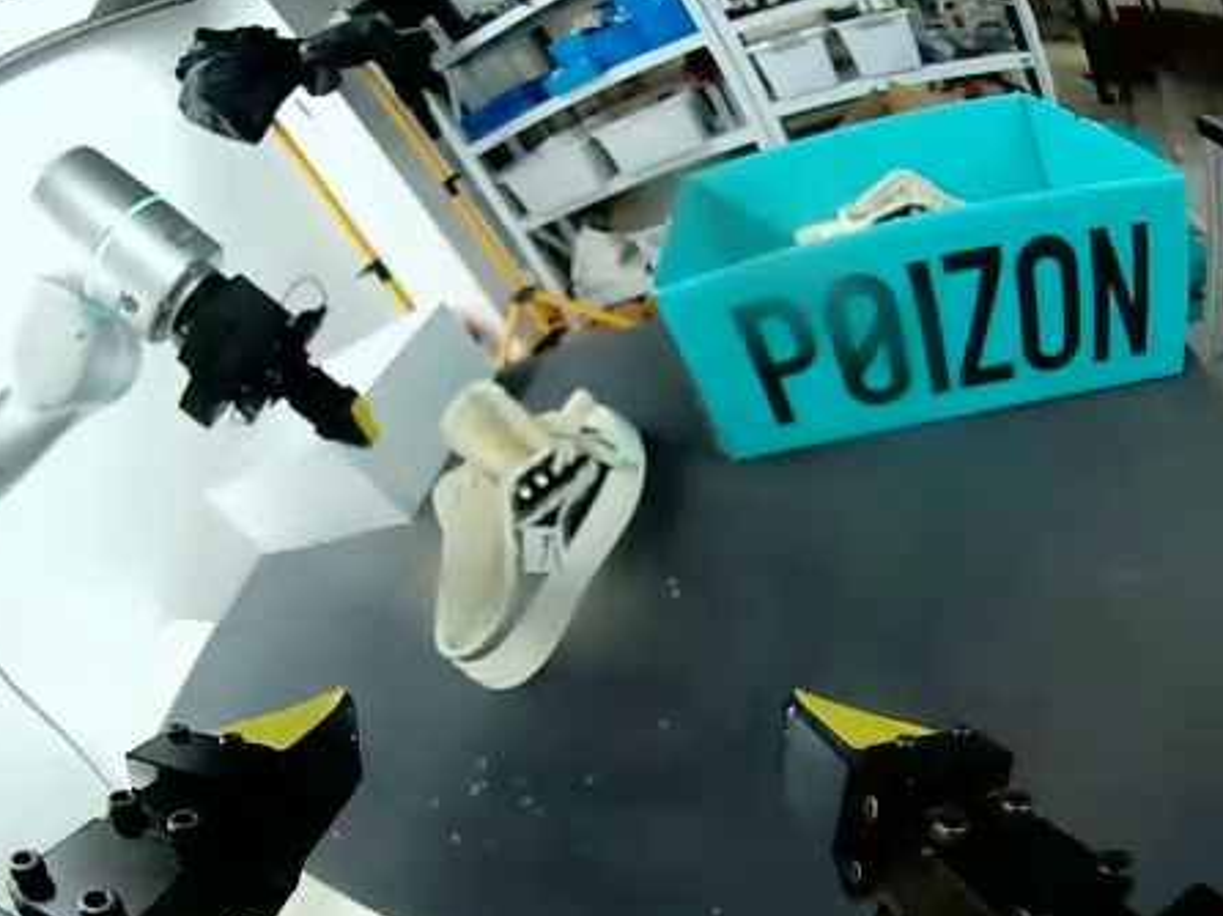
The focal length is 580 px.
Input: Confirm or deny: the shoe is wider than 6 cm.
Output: yep
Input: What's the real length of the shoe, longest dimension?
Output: Somewhere around 21.1 cm.
